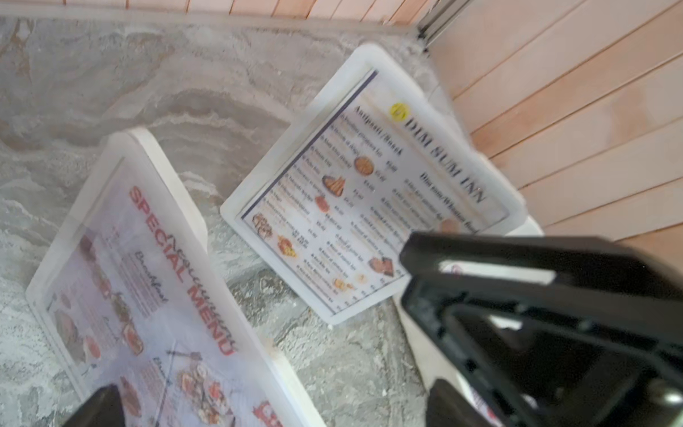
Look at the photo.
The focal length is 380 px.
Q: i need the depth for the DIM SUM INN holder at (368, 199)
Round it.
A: The DIM SUM INN holder at (368, 199) lies at roughly 32 centimeters from the camera.
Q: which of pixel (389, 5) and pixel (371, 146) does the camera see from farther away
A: When pixel (389, 5) and pixel (371, 146) are compared by camera distance, the farther is pixel (389, 5).
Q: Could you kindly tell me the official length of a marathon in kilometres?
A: About 42.195 kilometres.
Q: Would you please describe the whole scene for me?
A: Two white-edged menus with text and food pictures rest on a grey, marble-patterned surface. Pinkish wooden-looking slats run along the top and right of the view. Part of a dark gripper is visible at the lower right.
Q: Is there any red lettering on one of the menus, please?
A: Yes, there is.
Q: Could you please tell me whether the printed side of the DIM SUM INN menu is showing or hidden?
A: It is showing.
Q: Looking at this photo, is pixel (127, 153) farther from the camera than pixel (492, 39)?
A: No.
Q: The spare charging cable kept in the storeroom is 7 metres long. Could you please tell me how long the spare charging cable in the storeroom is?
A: The spare charging cable is 7 metres long.
